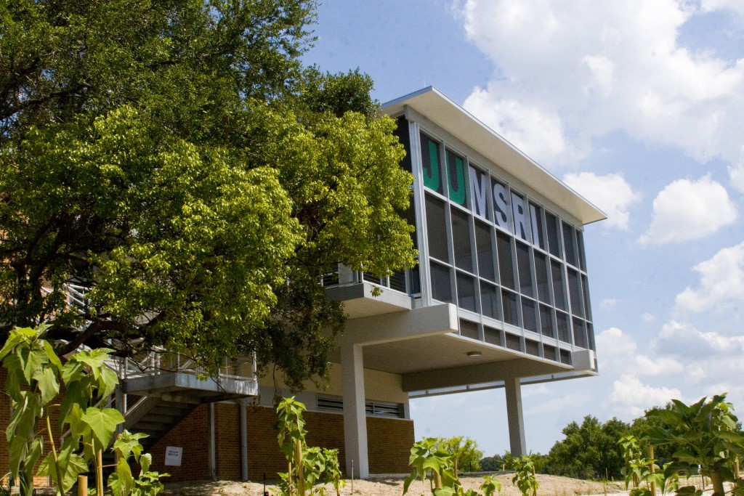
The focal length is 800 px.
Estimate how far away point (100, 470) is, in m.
5.10
